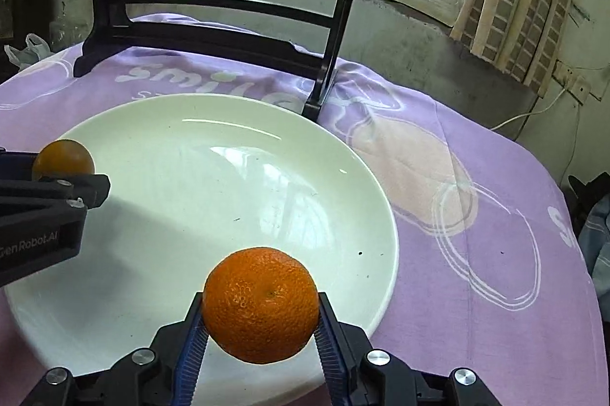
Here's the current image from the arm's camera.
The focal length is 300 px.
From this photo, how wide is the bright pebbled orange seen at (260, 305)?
I'd say 4.3 centimetres.
